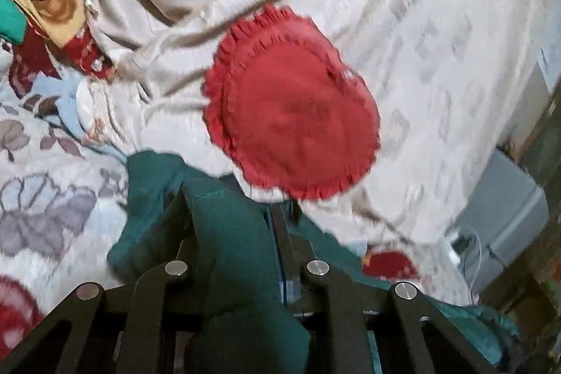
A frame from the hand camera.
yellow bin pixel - no yellow bin in this image
